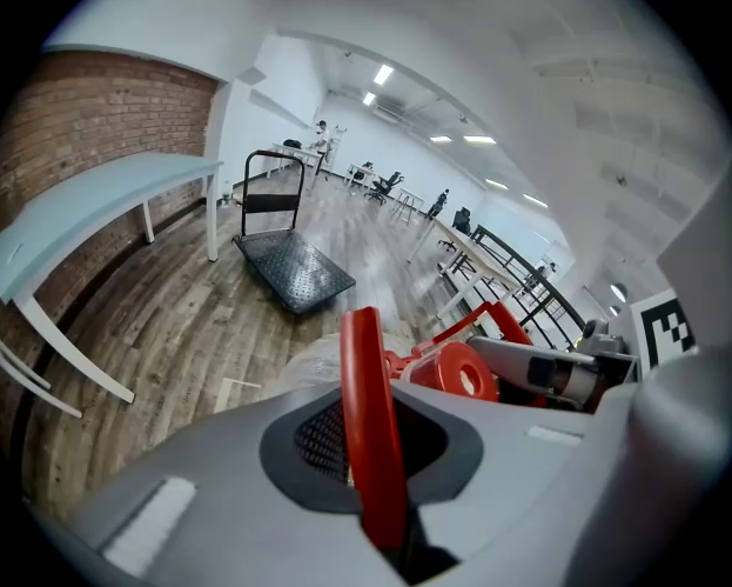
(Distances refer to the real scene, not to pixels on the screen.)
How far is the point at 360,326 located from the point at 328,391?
0.035 metres

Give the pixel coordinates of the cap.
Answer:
(464,373)

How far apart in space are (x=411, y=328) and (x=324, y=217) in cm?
206.1

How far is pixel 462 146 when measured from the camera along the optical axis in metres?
5.000

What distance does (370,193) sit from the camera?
5.281 meters

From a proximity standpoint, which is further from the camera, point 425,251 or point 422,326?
point 425,251

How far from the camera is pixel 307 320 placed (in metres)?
1.132

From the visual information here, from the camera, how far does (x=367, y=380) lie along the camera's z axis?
0.241ft

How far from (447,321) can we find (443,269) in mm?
1218

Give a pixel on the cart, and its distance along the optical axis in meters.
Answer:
(291, 271), 1.157 meters

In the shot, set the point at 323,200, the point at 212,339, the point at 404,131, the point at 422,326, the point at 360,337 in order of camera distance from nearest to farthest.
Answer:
the point at 360,337 → the point at 212,339 → the point at 422,326 → the point at 323,200 → the point at 404,131

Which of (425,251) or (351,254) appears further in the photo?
(425,251)

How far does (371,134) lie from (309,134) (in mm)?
2162

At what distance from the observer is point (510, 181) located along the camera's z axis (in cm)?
492.9

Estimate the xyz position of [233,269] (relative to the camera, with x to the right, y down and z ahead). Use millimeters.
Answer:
(-992, -175, 1128)

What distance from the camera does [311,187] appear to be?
332.8 cm

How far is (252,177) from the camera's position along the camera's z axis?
2.487 m

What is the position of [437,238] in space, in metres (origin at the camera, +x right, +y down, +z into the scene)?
(2.130, -1.636, 4.922)

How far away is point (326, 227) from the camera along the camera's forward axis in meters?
2.261
